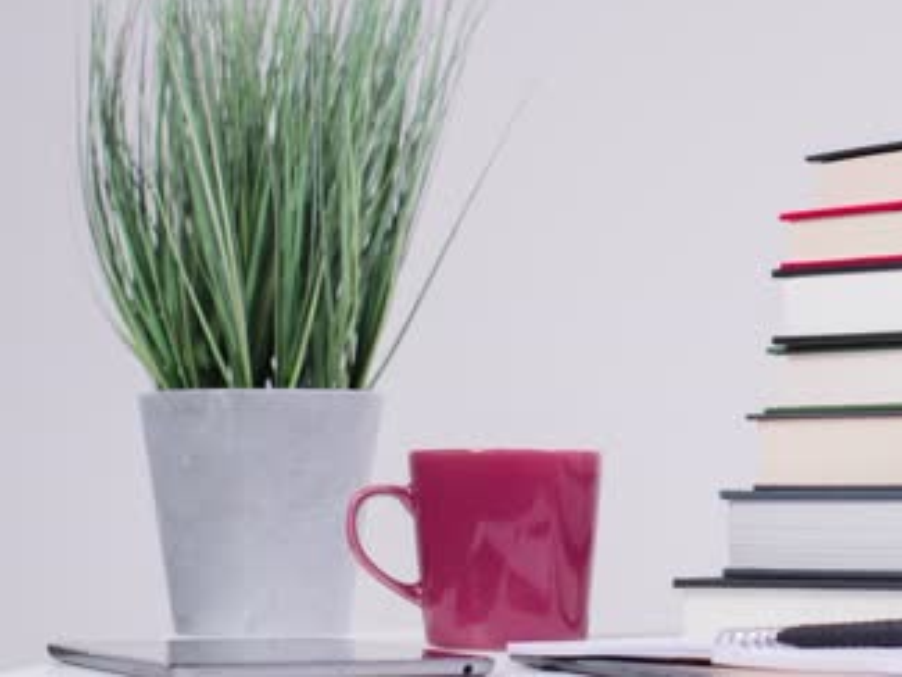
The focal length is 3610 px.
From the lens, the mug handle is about 6 feet away.
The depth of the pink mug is 6 feet.
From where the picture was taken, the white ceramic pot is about 6 feet away.
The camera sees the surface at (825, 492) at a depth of 5 feet.
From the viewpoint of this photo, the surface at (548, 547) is 6 feet away.
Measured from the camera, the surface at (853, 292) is 6 feet away.
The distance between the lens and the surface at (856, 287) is 6 feet.
